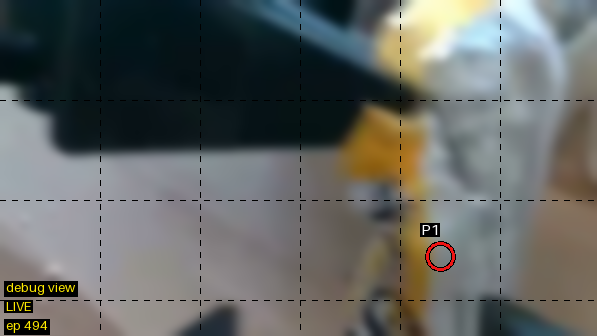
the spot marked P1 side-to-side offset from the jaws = right 0.6 inches
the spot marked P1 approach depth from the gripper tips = 0.4 inches
